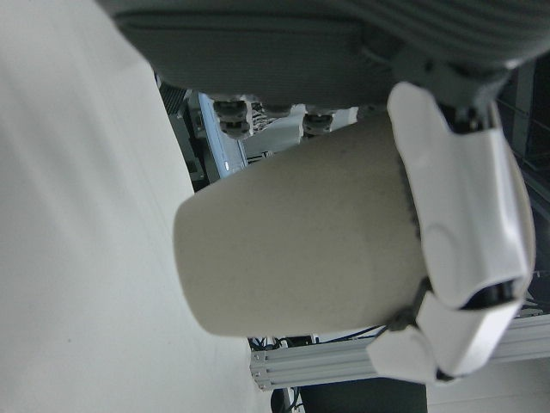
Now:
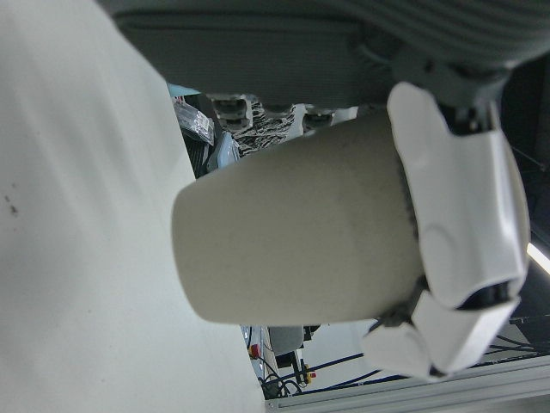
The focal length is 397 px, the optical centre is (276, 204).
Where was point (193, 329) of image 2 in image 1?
[140, 239]
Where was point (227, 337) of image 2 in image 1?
hidden
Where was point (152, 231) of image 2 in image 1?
[75, 109]
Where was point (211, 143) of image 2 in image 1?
hidden
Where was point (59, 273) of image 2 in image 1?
out of view
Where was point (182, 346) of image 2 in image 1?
[117, 250]
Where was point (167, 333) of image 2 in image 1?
[90, 226]
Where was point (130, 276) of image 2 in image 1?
[25, 138]
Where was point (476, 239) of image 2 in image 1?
moved
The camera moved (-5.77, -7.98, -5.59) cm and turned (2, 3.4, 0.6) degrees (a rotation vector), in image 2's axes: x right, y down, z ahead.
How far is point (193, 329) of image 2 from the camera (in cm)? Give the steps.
Same point in image 1: (140, 239)
Lens distortion: small
Corrected for the turn = (140, 239) rotated by (-2, -3.4, -0.6) degrees = (113, 256)
Parallax in x = 113 - 193 = -80 px
Pixels from centre = 113 - 276 = -163 px
Depth = (focal length * move right - pixels from centre * move ahead) / parallax = (397 * (-5.77) - (-163) * (-5.59)) / (-80) = (-2290.69 - 911.17) / (-80) = -3201.86 / (-80) = 40.0 cm
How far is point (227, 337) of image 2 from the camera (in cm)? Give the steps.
Same point in image 1: hidden, so can't triangulate
Depth by eye: about 52.8 cm
